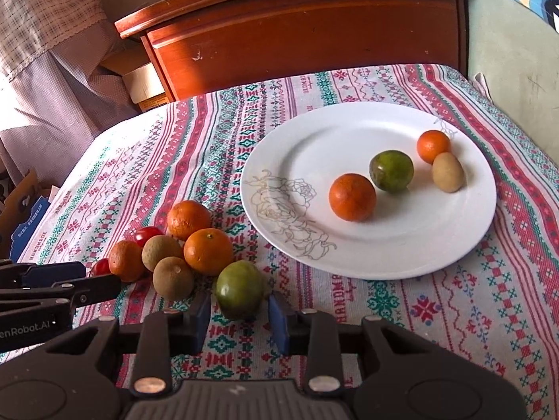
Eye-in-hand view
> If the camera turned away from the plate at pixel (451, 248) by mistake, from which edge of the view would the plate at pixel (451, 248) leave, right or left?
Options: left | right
right
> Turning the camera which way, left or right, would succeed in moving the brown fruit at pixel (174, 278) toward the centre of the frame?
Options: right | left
left
